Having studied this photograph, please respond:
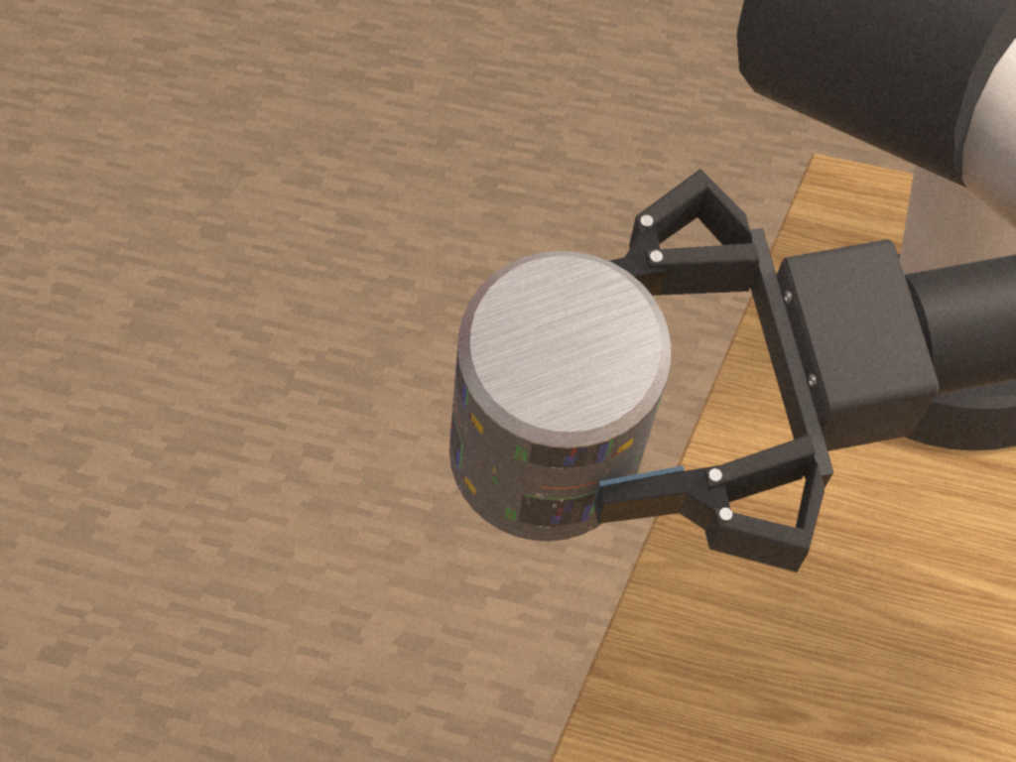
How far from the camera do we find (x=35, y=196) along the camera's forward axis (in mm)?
2677

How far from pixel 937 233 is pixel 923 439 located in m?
0.105

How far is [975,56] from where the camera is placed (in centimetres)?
82.8

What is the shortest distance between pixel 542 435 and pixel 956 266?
7.30 inches

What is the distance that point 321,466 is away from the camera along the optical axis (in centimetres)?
231.8

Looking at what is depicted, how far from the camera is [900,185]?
1.236m

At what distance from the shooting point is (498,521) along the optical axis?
0.832 meters

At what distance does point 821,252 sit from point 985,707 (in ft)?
0.816

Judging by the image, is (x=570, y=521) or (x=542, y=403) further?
(x=570, y=521)

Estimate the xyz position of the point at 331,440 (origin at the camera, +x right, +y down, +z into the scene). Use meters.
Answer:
(-0.189, 0.063, 2.350)

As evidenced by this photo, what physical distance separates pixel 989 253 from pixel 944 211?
0.095ft

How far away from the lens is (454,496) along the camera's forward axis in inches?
90.01

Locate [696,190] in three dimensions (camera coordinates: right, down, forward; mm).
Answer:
(71, -72, 828)

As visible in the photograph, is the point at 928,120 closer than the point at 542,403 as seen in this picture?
No

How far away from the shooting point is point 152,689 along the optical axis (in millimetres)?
2083

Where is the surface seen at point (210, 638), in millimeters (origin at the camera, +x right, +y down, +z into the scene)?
(-289, 250, 2132)

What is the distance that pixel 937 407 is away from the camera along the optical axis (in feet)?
3.444

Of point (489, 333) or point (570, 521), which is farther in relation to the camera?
point (570, 521)

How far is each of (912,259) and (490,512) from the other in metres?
0.317

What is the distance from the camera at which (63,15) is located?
2.993 m

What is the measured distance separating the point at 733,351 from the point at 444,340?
136.7cm
